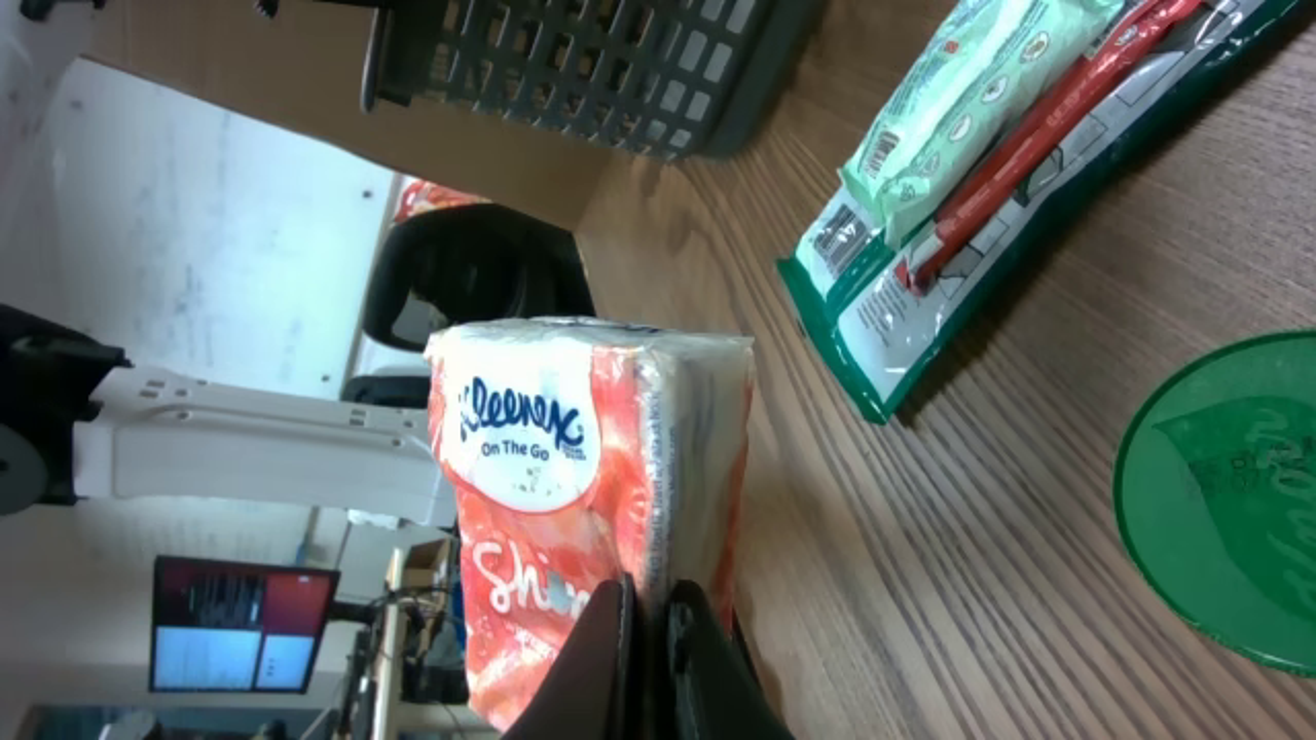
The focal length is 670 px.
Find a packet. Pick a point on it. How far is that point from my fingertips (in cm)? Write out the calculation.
Where the fingertips would meet: pixel (650, 613), depth ~ 9.5 cm
Packet: pixel (591, 412), depth ~ 9.6 cm
Ahead = object depth - fingertip depth = 9.6 - 9.5 = 0.1 cm
Right of the fingertips ~ -0.8 cm
Down from the fingertips ~ -2.9 cm
Distance = sqrt(ahead**2 + right**2 + down**2) = sqrt(0.1**2 + (-0.8)**2 + (-2.9)**2) = 3.0 cm
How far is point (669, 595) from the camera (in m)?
0.09
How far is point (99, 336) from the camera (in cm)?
264.1
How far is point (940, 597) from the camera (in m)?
0.28
